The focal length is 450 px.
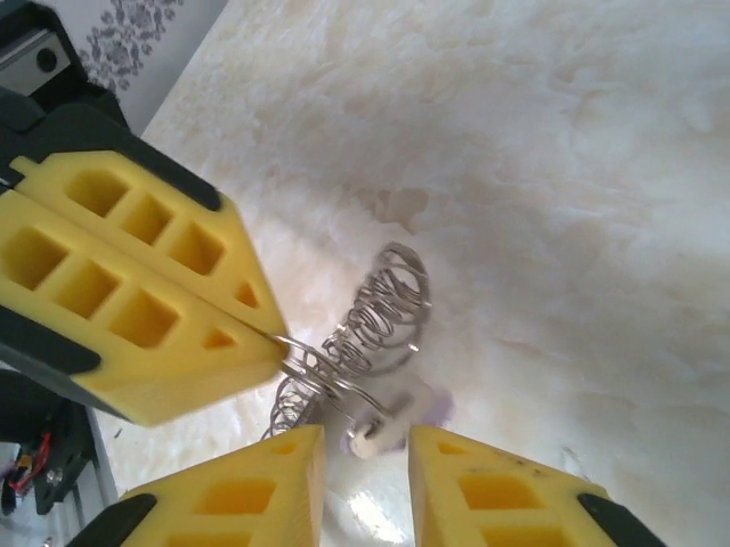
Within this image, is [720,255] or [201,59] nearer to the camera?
[720,255]

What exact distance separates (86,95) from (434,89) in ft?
0.698

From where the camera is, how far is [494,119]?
0.812ft

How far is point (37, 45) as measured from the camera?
0.113 meters

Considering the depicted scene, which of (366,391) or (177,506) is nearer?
(177,506)

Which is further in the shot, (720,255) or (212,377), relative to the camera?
(720,255)

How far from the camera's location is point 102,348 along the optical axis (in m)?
0.084

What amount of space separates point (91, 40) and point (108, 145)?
2.132 feet

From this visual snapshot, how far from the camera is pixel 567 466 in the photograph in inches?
6.38

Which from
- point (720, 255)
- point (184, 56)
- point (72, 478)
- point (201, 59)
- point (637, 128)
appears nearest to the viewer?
point (720, 255)

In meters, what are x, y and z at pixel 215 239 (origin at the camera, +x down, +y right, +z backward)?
(-0.009, -0.034, -0.101)

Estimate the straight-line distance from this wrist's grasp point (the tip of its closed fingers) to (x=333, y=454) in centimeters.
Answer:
14.3

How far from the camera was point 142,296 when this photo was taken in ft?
0.298

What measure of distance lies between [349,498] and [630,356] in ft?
0.449

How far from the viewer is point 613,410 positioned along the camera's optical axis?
0.160 m

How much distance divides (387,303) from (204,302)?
0.155 metres

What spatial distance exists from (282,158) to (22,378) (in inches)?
11.98

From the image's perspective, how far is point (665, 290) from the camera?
165 mm

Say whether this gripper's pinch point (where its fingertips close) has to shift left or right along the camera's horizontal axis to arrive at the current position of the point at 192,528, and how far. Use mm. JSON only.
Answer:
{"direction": "left", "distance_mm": 23}

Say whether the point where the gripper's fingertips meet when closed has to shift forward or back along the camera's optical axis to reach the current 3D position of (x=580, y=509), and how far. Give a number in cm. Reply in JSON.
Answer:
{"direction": "back", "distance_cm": 3.3}

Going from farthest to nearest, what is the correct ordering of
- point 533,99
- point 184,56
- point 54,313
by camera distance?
point 184,56, point 533,99, point 54,313

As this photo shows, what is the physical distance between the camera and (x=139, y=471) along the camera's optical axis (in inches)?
12.52

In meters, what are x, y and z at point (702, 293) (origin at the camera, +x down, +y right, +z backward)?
(0.005, 0.120, -0.158)

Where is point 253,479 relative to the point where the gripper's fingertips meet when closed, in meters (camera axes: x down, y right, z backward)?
(-0.004, -0.018, 0.023)

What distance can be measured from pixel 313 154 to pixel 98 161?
258 millimetres

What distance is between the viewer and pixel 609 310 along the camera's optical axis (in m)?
0.174

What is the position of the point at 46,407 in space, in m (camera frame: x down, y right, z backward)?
(0.117, -0.290, -0.403)
